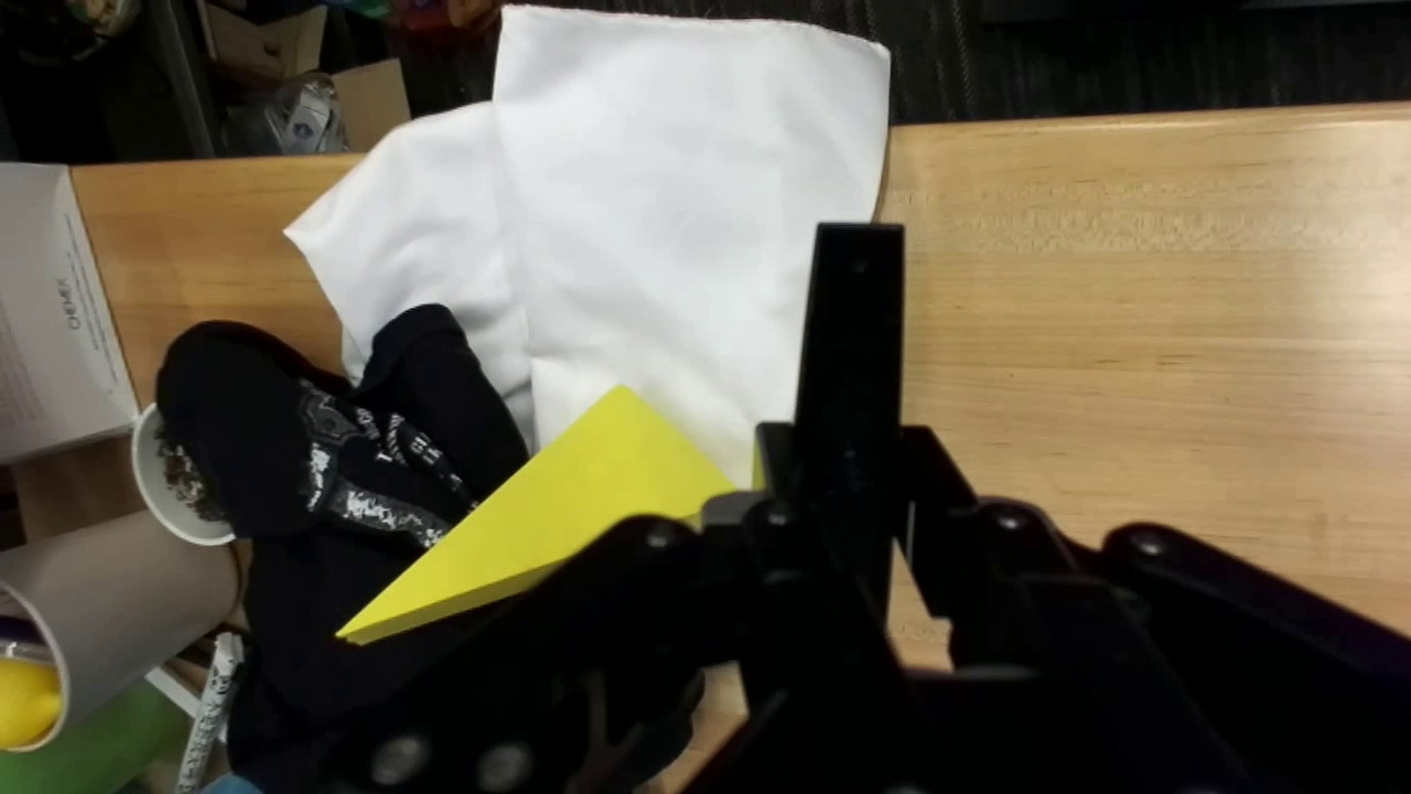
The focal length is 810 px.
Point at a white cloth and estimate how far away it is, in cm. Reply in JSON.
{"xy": [595, 207], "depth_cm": 36.5}
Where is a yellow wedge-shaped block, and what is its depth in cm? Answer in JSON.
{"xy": [620, 470], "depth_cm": 34.2}
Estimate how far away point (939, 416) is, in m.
0.363
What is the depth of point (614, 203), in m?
0.365
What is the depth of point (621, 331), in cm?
38.1
